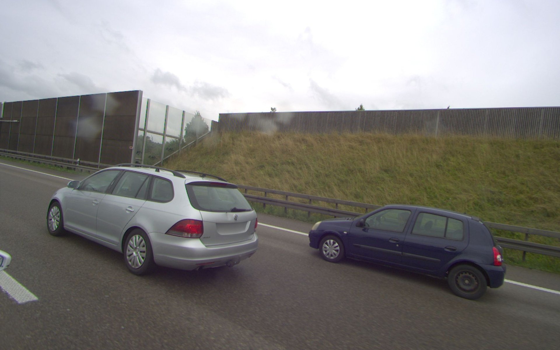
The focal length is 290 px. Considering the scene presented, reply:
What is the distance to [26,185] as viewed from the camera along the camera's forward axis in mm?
12000

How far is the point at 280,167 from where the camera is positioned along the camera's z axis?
874 inches

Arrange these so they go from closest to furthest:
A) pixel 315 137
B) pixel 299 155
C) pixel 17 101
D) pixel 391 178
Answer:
1. pixel 391 178
2. pixel 299 155
3. pixel 315 137
4. pixel 17 101

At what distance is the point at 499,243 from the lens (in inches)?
187

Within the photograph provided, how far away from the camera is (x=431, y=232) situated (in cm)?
551

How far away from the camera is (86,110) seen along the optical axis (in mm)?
27532

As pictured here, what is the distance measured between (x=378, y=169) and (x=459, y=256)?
48.9 feet

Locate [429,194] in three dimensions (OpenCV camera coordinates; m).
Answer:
(8.40, 0.66, 16.27)

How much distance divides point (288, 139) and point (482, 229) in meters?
21.7

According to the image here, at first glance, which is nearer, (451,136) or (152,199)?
(152,199)

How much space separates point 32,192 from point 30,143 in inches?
1256

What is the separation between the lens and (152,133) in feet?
87.7

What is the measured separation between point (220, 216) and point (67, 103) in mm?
34785

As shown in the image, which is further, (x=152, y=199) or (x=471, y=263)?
(x=471, y=263)

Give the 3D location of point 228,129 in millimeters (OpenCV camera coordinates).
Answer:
(-5978, -5893, 32818)

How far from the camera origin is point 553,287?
6.61m

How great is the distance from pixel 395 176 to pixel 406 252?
14004 millimetres

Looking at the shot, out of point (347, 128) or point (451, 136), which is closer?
point (451, 136)

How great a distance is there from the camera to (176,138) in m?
33.3

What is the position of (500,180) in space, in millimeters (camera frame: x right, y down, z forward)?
(12011, -96, 15799)

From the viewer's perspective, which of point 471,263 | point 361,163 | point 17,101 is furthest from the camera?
point 17,101

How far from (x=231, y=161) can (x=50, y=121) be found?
73.9ft

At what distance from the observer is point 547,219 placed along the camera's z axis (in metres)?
13.1
